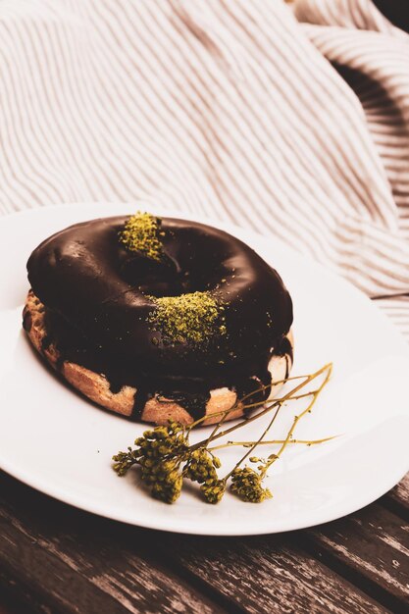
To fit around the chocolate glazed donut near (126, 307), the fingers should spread 95 millimeters.
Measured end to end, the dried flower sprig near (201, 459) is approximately 74 millimeters.
